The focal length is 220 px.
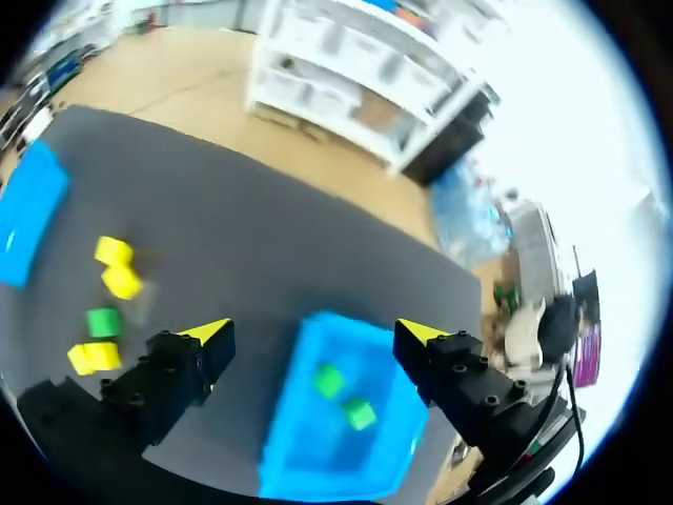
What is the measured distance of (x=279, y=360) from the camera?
0.23 m

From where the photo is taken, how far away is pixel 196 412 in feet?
0.55

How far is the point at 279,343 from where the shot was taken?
0.23 meters

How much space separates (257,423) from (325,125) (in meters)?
1.43

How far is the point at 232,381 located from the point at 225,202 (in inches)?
8.65

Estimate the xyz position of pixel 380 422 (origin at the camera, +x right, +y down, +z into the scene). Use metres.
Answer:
(0.079, 0.246, 0.230)

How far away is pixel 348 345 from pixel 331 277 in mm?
91

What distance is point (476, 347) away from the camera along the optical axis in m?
0.06

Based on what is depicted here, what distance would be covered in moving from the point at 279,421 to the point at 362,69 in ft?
4.44

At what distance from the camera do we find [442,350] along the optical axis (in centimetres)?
6.6

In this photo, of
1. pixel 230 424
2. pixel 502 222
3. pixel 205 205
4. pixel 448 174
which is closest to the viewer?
pixel 230 424

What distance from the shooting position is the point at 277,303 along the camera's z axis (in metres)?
0.25

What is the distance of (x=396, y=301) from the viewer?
0.31 m

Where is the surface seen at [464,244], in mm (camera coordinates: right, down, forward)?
(908, -7, 1229)

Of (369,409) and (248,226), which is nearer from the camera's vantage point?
(369,409)

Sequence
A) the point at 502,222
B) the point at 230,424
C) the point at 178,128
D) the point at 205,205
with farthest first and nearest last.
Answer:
the point at 502,222 > the point at 178,128 > the point at 205,205 > the point at 230,424

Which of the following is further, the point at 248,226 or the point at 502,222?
the point at 502,222

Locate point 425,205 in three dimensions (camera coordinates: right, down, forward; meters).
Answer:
(0.736, -0.288, 1.472)

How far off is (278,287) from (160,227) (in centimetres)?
17.1

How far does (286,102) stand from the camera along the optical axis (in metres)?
1.17

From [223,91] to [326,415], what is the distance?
185.2 cm

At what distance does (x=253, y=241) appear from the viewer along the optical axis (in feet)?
0.87

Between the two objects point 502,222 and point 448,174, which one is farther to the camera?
point 448,174
